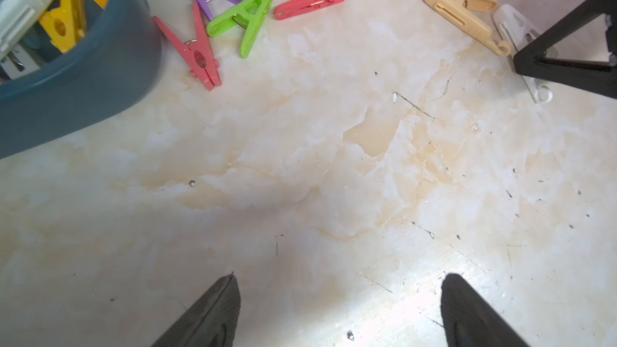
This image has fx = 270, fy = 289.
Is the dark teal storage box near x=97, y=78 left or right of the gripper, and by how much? left: 10.6 centimeters
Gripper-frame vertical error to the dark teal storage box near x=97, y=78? up: 5.7 centimeters
